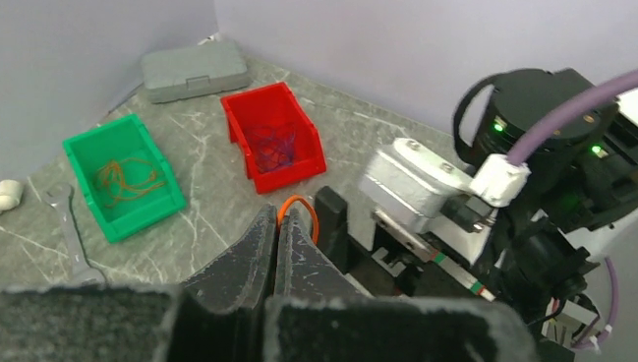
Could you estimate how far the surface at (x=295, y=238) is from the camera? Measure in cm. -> Around 11.0 cm.
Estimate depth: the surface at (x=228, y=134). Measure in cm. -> Around 76.8 cm.
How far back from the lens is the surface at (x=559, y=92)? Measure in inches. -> Around 9.3 in.
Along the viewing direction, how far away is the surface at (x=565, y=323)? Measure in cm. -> Around 57.8 cm.
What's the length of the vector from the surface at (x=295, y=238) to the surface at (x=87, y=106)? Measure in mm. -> Around 781 mm.
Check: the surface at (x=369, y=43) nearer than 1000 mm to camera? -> Yes.
